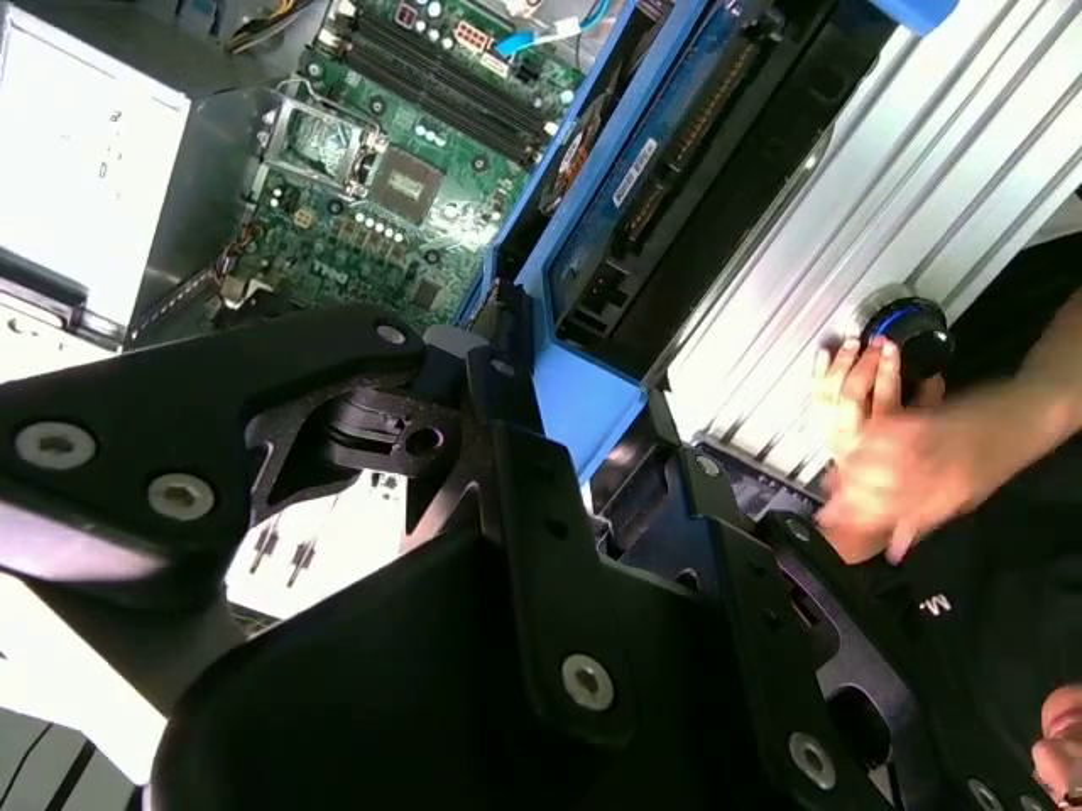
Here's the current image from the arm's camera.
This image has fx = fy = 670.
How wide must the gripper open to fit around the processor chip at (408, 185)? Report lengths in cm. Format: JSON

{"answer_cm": 4.2}

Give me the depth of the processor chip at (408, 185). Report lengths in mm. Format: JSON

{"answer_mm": 459}

